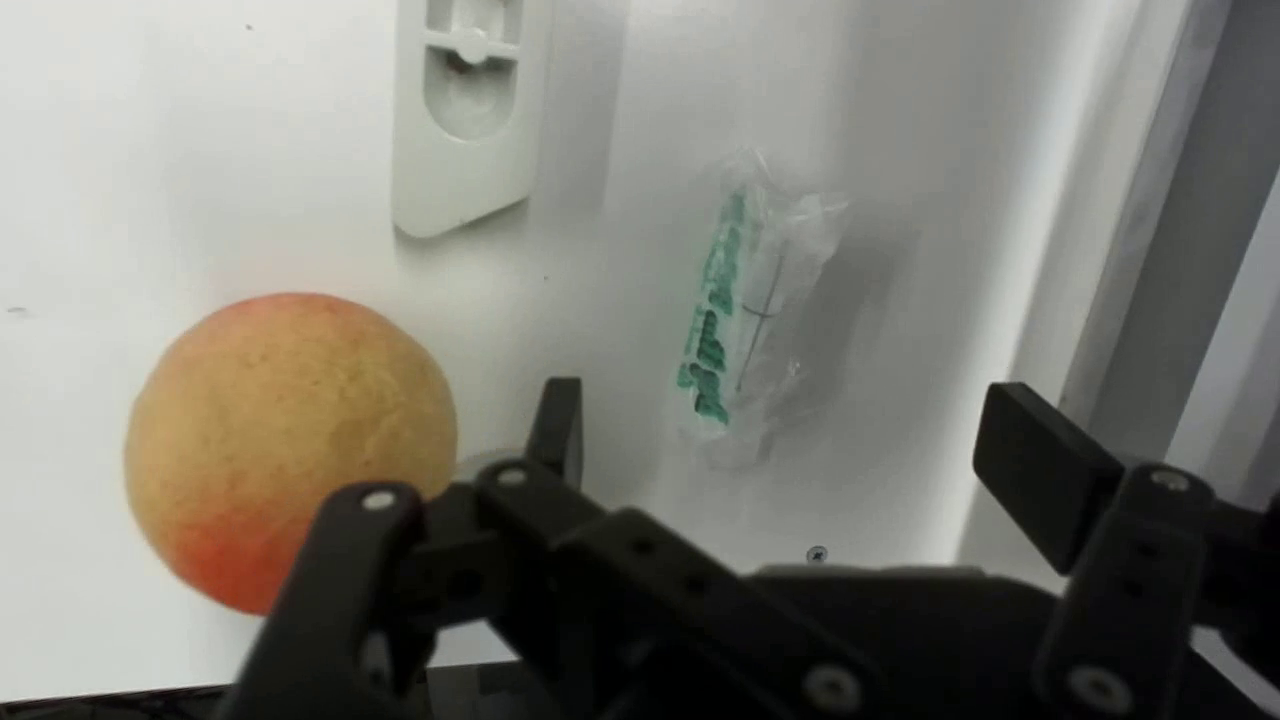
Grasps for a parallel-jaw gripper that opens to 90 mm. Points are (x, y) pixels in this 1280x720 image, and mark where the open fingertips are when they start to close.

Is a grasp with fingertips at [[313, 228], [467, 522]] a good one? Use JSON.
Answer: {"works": false, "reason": "slips"}

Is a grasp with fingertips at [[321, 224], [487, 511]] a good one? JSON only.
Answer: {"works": false, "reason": "slips"}

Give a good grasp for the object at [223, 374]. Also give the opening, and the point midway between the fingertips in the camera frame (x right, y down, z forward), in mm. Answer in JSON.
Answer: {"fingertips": [[122, 511], [459, 368]], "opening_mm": 85, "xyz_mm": [-82, 18, 170]}

